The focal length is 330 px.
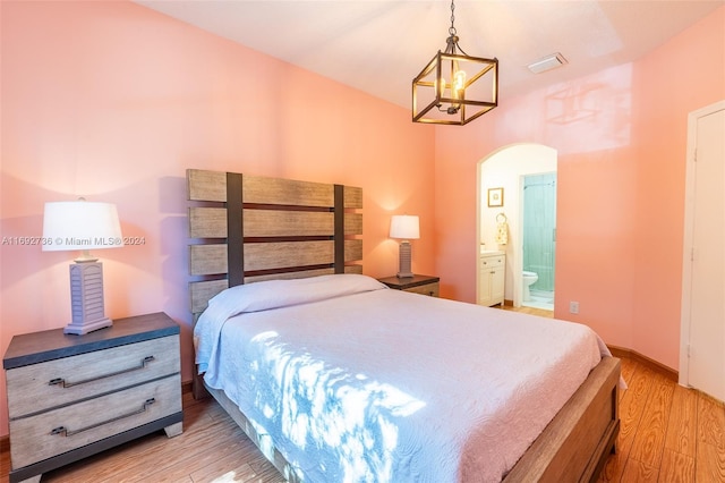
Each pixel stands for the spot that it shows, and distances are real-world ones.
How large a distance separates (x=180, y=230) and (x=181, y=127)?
2.38 ft

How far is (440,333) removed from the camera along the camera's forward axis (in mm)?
1653

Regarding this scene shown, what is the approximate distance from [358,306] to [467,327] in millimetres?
751

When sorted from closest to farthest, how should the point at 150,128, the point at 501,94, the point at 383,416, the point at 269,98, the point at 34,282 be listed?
1. the point at 383,416
2. the point at 34,282
3. the point at 150,128
4. the point at 269,98
5. the point at 501,94

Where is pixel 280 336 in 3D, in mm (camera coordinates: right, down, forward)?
(-409, 471, 1620)

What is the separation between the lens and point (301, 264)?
9.27ft

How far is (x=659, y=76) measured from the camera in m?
2.62

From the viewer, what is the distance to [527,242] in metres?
5.83

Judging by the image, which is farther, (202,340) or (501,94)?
(501,94)

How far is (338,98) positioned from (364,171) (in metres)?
0.77

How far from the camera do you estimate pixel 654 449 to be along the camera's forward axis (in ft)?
5.74

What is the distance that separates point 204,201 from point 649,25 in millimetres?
3419

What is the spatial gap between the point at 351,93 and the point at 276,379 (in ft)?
9.50

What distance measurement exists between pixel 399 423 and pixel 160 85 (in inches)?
98.6

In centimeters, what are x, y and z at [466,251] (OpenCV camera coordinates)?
(131, 12, 411)

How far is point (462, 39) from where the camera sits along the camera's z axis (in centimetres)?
246

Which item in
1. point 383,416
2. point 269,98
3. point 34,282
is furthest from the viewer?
point 269,98

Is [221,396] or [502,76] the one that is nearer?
[221,396]

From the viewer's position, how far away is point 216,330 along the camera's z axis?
1.92 m

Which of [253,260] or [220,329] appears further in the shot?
[253,260]

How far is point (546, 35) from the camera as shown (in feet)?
7.97

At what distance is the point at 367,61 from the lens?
2.84 m

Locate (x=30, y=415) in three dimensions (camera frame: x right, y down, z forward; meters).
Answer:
(-1.50, 0.78, 1.47)
